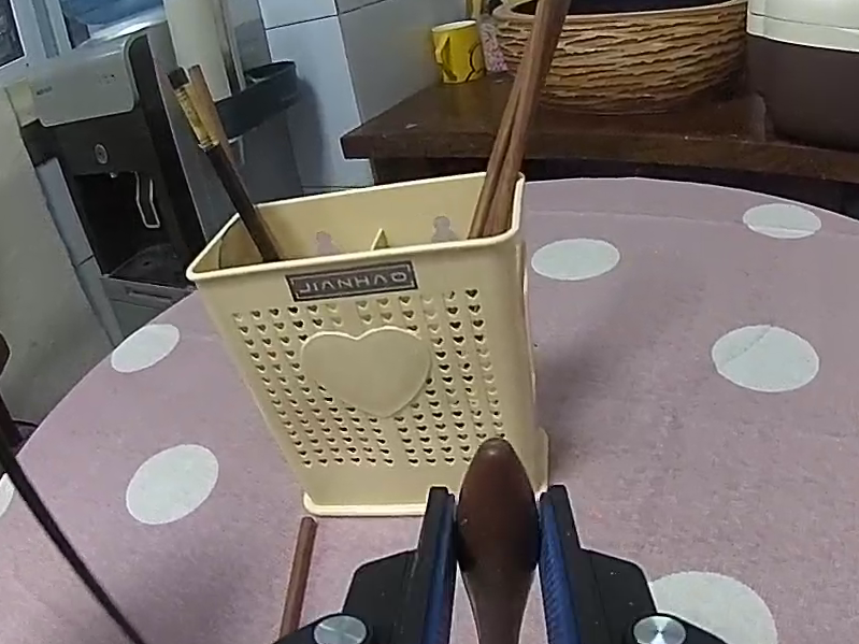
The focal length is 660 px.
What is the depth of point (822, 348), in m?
0.395
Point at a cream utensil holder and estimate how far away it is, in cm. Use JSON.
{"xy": [377, 351], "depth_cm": 27.3}
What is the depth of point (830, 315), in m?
0.422
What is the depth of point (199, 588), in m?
0.310
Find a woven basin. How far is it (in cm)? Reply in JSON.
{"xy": [634, 45], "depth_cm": 74.4}
